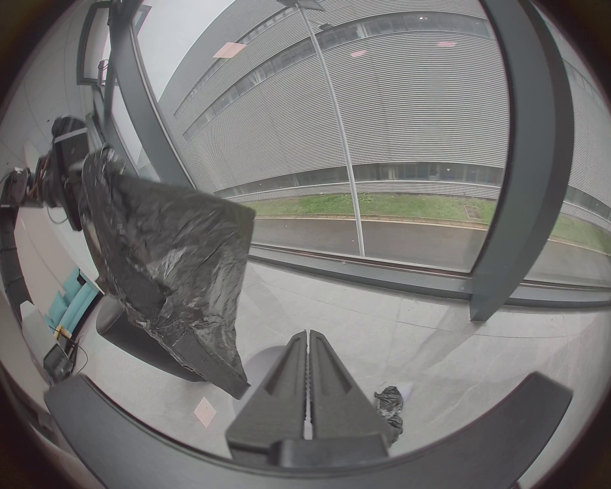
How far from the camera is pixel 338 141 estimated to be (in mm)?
415

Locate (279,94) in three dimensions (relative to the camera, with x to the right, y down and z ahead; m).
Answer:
(-0.073, -0.442, 0.375)

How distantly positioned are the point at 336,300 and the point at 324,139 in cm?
55.5

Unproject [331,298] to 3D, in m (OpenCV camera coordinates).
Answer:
(0.106, 0.210, 0.621)

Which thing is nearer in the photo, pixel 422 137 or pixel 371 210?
pixel 422 137

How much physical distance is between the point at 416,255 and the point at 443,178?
0.968 feet

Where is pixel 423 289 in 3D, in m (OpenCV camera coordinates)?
(0.412, 0.155, 0.483)

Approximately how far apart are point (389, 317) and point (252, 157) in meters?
0.78

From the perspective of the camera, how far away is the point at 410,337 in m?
0.41

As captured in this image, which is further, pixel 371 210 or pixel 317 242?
pixel 317 242

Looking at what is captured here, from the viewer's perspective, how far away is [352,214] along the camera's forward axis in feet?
1.85

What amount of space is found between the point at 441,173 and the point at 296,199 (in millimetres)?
497

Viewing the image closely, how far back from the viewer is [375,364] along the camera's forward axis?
1.312 ft

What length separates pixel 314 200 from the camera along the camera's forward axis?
0.60 metres

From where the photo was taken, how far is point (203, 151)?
678mm

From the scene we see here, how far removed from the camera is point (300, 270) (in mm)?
786

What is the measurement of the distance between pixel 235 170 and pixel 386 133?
24.61 inches

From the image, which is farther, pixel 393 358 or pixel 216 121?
pixel 216 121

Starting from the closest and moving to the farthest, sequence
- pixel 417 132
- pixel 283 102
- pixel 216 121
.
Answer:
1. pixel 417 132
2. pixel 283 102
3. pixel 216 121

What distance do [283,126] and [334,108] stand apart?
0.18 metres

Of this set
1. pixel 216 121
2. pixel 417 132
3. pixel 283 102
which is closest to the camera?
pixel 417 132

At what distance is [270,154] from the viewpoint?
0.55 metres

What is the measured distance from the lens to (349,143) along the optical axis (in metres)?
0.40
